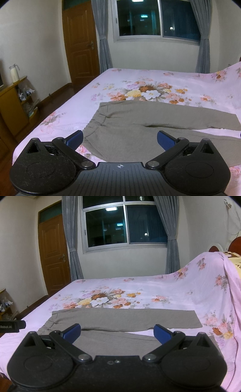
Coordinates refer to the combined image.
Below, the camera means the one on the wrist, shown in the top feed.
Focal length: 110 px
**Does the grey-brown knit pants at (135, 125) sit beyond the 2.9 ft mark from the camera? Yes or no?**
No

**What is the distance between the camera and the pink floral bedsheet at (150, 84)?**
Approximately 3.0 ft

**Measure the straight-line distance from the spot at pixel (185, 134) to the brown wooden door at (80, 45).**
Approximately 7.9 ft

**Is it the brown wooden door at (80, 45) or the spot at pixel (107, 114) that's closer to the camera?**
The spot at pixel (107, 114)

